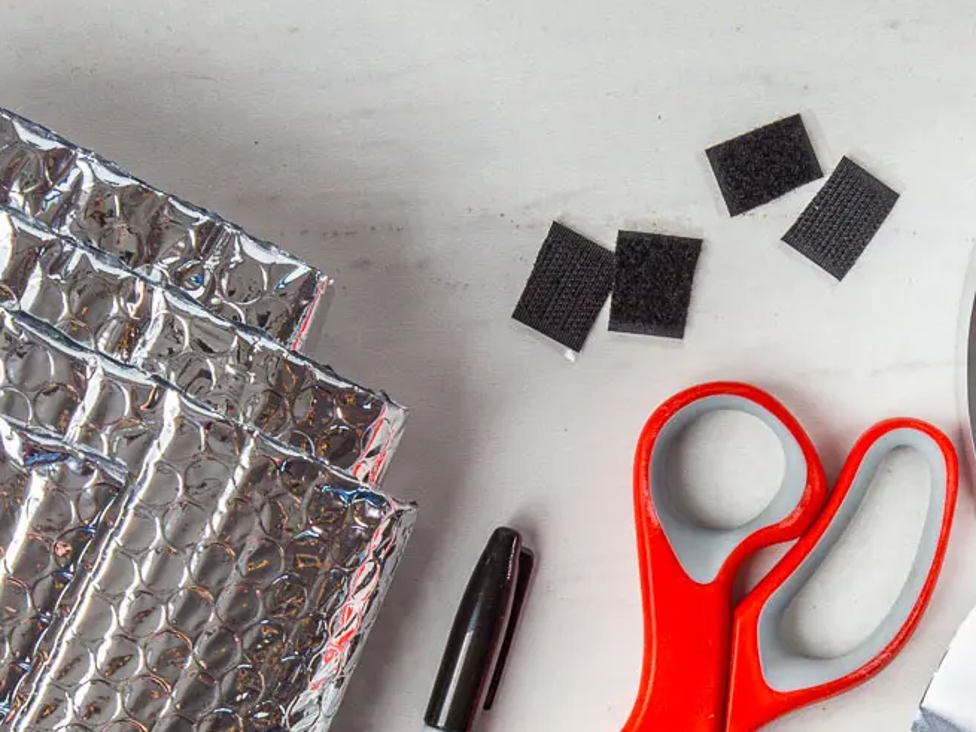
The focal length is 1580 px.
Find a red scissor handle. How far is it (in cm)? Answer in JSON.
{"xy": [693, 604], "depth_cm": 37.7}
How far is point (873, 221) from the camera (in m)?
0.390
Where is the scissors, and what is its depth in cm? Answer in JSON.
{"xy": [704, 667], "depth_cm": 37.8}
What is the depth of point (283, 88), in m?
0.396
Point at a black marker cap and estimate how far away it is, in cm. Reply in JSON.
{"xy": [482, 634], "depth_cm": 37.5}
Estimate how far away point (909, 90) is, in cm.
39.3
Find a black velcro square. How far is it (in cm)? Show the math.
Location: (565, 288)
Endpoints: (553, 339), (578, 234)
Apparent size = sqrt((578 - 553)**2 + (339 - 234)**2) = 108 px
Actual size ~ 2.7 cm
Distance = focal length * actual size / apparent size = 1580 * 2.7 / 108 = 39.5 cm
